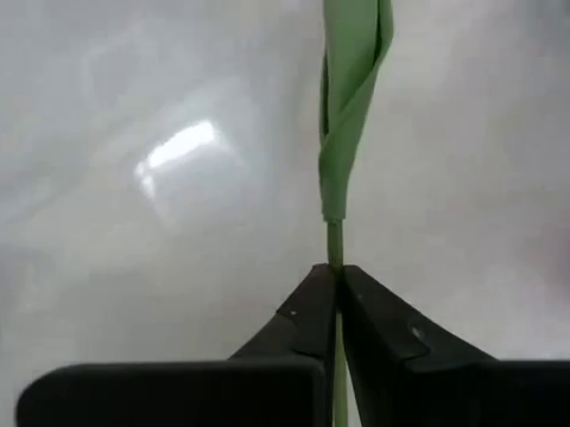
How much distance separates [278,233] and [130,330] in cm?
6.8

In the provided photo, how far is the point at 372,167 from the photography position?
171mm

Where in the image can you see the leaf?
(352, 96)

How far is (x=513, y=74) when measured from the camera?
19.0cm

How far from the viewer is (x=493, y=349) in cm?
18.0

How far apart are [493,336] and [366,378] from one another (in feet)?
0.45

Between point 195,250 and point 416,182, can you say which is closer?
point 195,250

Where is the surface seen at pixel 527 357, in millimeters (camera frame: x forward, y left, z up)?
(184, -121, -72)

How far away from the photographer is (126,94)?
5.93 inches

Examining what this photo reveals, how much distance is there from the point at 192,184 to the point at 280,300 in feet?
0.19

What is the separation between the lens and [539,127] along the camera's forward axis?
7.54 inches

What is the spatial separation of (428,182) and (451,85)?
4.9 centimetres

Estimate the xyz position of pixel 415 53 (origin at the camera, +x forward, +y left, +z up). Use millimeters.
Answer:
(178, -61, 75)

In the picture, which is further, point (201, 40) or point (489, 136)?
point (489, 136)

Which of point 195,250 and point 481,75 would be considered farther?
point 481,75

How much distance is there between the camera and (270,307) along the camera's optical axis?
15.8 centimetres

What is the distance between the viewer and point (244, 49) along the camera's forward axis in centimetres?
16.1

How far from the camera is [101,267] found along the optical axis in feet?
0.48
